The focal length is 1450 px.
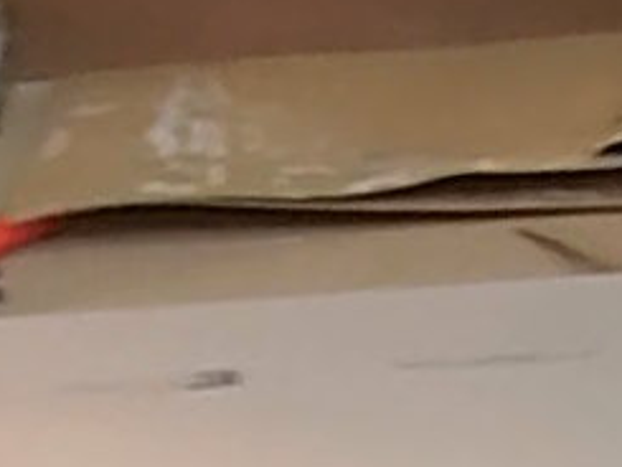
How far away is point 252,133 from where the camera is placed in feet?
4.30

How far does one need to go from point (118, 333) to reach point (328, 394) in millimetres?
167

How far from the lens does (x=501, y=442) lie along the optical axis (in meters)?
0.97

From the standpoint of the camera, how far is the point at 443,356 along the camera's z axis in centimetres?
100.5

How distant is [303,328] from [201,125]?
0.34 metres

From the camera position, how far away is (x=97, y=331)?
3.455ft

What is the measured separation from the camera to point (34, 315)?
1.06m

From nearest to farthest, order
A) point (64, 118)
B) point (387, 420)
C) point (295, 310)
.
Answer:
point (387, 420) < point (295, 310) < point (64, 118)

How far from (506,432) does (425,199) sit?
25.5cm

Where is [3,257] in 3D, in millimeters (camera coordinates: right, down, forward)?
(-234, 18, 1100)

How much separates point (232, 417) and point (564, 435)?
223 mm

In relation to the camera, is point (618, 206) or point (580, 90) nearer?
point (618, 206)

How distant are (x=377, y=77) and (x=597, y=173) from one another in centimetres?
33.4

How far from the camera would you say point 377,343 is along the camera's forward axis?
3.398 ft

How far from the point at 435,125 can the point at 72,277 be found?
46.8 centimetres

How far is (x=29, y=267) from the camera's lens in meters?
1.09

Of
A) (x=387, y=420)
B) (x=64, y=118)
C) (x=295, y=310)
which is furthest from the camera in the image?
(x=64, y=118)

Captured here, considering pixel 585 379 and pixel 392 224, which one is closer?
pixel 585 379

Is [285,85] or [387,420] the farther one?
[285,85]

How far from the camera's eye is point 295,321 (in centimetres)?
106.5

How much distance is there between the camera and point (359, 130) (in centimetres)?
131.1

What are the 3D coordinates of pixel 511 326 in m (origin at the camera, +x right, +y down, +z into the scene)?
(0.139, 0.064, 1.005)

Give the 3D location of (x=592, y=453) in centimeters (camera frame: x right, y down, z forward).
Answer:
(18.8, 14.6, 96.6)
